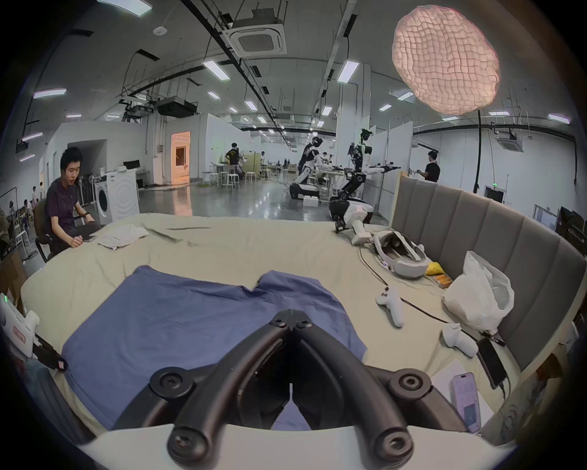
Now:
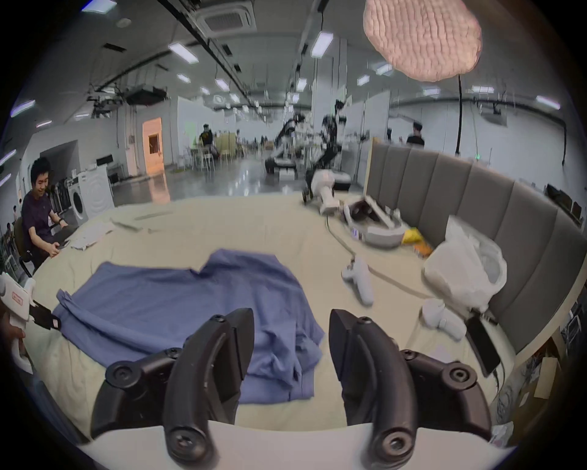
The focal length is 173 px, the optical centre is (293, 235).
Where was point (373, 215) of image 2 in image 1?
[401, 248]
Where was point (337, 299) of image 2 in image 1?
[374, 321]
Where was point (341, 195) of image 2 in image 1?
[370, 228]
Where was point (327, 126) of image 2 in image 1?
[353, 155]
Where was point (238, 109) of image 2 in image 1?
[264, 131]
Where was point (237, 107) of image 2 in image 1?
[263, 129]
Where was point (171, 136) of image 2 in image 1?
[198, 150]
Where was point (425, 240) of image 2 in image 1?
[445, 272]
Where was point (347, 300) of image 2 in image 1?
[382, 322]
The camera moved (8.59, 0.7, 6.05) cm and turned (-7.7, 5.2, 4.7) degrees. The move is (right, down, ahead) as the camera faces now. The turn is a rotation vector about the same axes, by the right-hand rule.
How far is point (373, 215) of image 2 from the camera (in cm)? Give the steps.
Same point in image 1: (401, 248)
Lens distortion: too large to triangulate
Depth by eye ≈ 68.5 cm
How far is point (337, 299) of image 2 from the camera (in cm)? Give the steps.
Same point in image 1: (374, 321)
Lens distortion: too large to triangulate
Depth by eye ≈ 34.7 cm
